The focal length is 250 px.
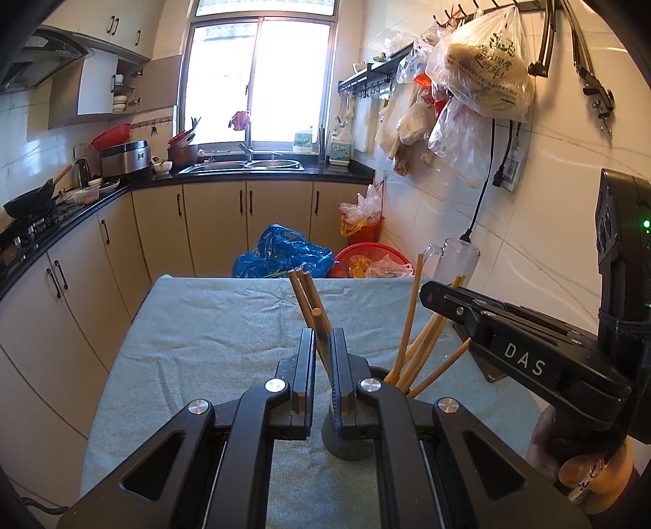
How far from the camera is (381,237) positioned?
1292 mm

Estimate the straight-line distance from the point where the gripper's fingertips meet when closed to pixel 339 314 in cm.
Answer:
33.9

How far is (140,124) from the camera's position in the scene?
127.1cm

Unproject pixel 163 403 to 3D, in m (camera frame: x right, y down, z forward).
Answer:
(-0.216, 0.179, 0.253)

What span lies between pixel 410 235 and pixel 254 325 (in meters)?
0.805

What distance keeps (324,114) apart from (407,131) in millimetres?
1130

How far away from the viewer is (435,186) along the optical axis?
2.663ft

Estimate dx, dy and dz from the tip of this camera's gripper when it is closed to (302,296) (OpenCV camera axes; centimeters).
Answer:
(-1.4, -1.7, 4.5)

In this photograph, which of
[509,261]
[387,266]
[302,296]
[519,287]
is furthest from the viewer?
[387,266]

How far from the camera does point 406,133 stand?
2.553 ft

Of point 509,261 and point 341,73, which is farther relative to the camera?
point 341,73

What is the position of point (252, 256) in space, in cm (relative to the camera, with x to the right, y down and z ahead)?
(-23.5, -4.8, 81.1)

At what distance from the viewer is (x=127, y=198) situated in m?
1.058

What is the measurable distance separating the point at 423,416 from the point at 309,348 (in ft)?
0.187

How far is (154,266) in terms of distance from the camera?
137.9 cm

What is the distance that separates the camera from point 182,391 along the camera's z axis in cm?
27.8

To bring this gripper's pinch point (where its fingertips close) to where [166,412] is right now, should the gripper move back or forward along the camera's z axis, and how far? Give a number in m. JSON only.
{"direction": "forward", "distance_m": 0.112}

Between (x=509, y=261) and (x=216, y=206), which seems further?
(x=216, y=206)

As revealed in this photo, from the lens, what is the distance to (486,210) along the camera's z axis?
0.579m

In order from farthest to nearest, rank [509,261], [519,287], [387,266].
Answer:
1. [387,266]
2. [509,261]
3. [519,287]

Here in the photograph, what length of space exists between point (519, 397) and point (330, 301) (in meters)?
0.423

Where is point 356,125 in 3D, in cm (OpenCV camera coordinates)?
(22.5, -98.7, 147.8)

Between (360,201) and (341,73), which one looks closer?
(360,201)

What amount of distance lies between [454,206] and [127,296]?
5.412ft

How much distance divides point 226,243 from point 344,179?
0.781 m

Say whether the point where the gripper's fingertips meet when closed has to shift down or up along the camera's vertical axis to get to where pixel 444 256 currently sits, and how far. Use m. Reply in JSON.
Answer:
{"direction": "up", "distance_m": 0.062}

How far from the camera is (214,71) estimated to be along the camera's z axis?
4.331 ft
